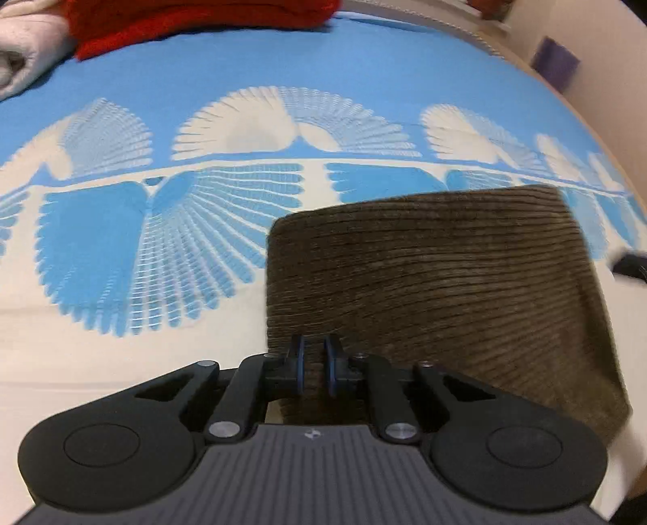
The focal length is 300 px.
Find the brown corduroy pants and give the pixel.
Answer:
(437, 282)

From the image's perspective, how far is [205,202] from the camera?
250 mm

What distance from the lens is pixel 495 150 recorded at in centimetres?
38.9

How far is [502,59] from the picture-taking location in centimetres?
76.7

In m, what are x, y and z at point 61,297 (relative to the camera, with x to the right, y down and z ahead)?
(-0.212, 0.022, 0.181)

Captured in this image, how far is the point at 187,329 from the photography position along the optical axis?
0.642 ft

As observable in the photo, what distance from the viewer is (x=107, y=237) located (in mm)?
215

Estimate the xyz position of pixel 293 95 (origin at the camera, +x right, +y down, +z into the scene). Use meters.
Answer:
(-0.032, -0.235, 0.355)

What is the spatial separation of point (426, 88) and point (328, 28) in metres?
0.311

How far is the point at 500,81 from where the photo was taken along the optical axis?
601 mm

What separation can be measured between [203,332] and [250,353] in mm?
37

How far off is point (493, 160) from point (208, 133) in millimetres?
392

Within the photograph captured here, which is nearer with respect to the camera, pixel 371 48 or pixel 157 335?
pixel 157 335

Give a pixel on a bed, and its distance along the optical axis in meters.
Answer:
(101,384), 0.160 meters

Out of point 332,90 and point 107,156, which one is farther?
point 332,90

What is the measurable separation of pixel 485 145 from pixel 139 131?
488 millimetres

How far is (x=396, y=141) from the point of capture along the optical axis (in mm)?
340

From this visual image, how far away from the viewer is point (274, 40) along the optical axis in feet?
1.495
